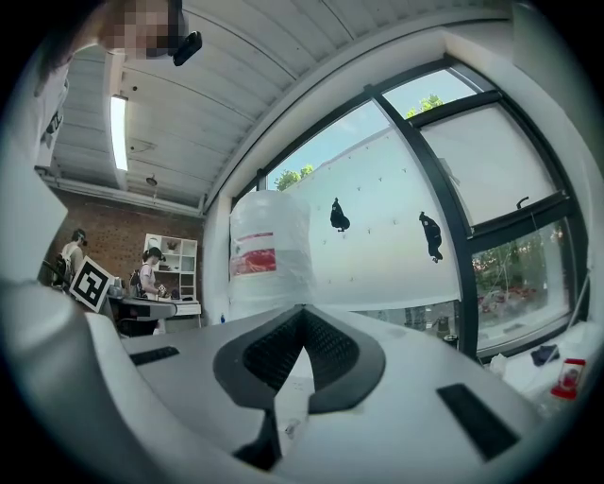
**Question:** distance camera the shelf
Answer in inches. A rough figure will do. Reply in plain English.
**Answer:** Along the camera's viewing axis, the shelf is 102 inches out.

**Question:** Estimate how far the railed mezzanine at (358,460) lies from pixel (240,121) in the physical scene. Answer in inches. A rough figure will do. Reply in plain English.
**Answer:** There isn't a railed mezzanine in this view.

